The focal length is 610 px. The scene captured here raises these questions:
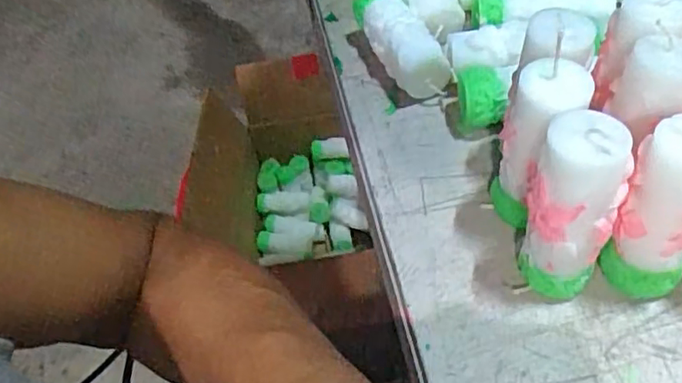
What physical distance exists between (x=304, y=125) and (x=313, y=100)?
2.42 inches

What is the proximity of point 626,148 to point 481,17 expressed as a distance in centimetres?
23.0

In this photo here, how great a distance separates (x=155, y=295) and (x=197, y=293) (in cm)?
2.9

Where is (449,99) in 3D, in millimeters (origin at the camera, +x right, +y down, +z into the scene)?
(81, -69, 449)

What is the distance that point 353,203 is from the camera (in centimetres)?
129.3

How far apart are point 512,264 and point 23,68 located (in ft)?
6.67

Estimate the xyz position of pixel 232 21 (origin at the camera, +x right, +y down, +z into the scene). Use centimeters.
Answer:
(-40.3, -63.1, 222.9)

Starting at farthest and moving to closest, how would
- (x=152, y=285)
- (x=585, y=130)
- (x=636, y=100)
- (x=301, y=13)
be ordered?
(x=301, y=13)
(x=152, y=285)
(x=636, y=100)
(x=585, y=130)

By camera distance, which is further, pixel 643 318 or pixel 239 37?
pixel 239 37

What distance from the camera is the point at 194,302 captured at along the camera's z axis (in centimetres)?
36.7

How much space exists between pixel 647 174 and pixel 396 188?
0.17 metres

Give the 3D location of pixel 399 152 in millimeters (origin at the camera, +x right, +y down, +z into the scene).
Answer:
(41, -28, 427)

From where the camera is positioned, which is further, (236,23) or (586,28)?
(236,23)

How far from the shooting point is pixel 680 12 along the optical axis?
31.6cm

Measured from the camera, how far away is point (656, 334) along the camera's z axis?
12.54 inches

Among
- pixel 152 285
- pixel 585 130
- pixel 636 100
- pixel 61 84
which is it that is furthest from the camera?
pixel 61 84

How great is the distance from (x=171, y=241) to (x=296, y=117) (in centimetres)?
97.7

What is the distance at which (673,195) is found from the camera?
0.27 metres

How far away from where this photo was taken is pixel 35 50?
201.7 centimetres

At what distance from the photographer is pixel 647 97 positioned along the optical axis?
0.30m

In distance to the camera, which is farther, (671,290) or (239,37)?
(239,37)

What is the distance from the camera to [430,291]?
1.166 feet

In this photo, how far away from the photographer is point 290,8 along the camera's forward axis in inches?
83.06
